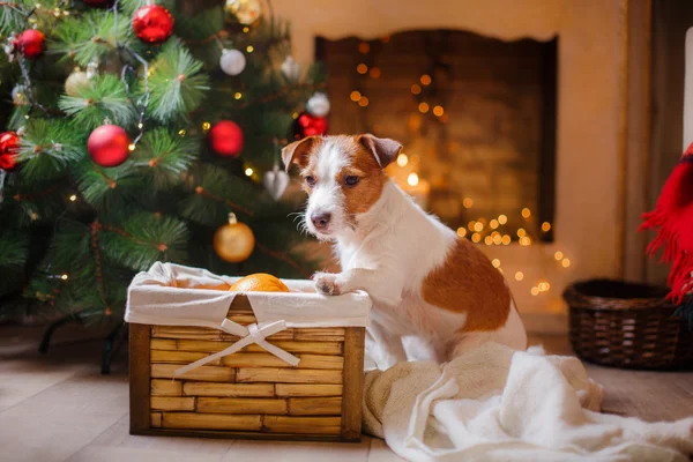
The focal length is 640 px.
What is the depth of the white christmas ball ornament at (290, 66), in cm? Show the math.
Edges: (290, 55), (290, 80)
True size ~ 10.4 cm
Size in pixels = 80 - 55 = 25 px
Depth = focal length * true size / size in pixels = 640 * 10.4 / 25 = 266.2 cm
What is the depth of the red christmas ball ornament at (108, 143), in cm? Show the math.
Edges: (86, 145), (130, 145)
True size ~ 14.2 cm
Size in pixels = 130 - 86 = 44 px
Depth = focal length * true size / size in pixels = 640 * 14.2 / 44 = 206.5 cm
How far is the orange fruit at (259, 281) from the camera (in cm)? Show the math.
Edges: (230, 287), (288, 288)
True size ~ 17.3 cm
Size in pixels = sqrt((288 - 230)**2 + (288 - 287)**2) = 58 px
Depth = focal length * true size / size in pixels = 640 * 17.3 / 58 = 190.9 cm
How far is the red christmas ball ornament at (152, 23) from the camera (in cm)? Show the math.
Edges: (131, 23), (174, 23)
True size ~ 14.7 cm
Size in pixels = 174 - 131 = 43 px
Depth = focal length * true size / size in pixels = 640 * 14.7 / 43 = 218.8 cm
